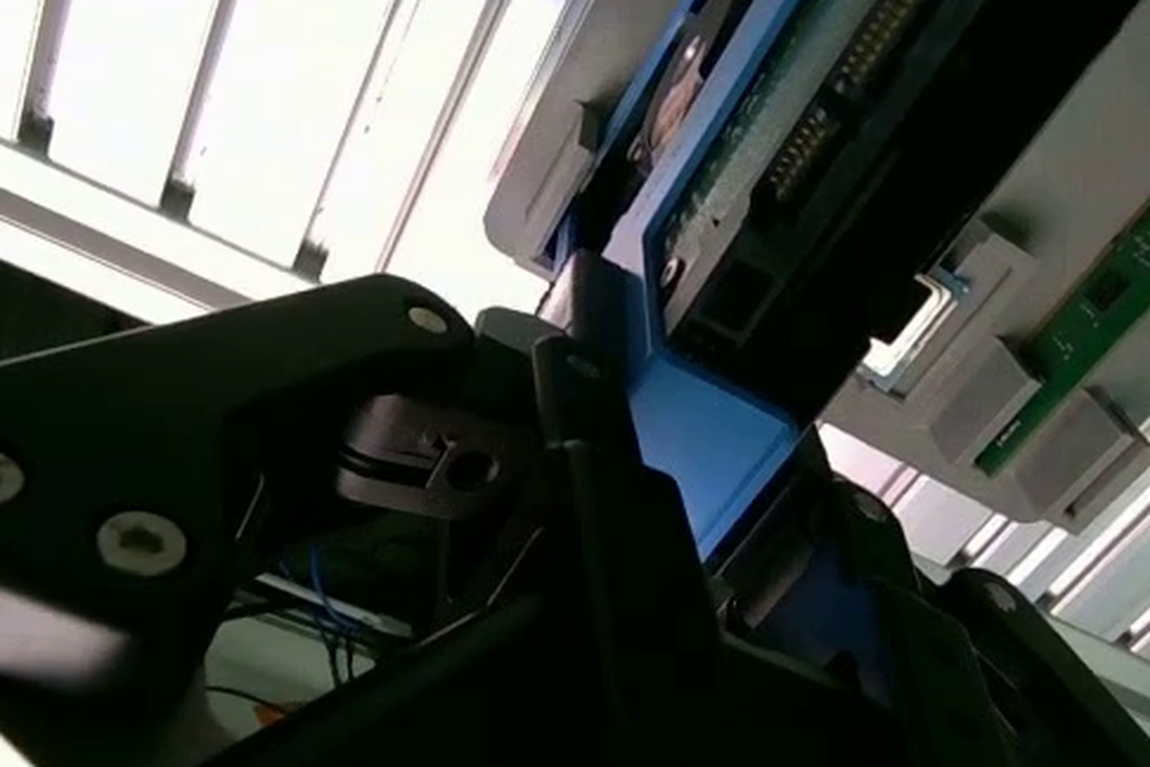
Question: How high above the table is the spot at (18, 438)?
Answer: ~195 mm.

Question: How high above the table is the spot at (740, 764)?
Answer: ~208 mm.

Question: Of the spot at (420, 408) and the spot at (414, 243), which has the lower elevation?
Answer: The spot at (414, 243).

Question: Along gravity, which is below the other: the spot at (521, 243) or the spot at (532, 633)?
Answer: The spot at (521, 243).

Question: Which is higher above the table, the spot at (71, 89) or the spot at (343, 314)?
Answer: The spot at (343, 314).

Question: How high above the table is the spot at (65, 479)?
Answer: ~198 mm.

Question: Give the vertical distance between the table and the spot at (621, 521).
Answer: ~184 mm.

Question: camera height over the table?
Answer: ~253 mm.

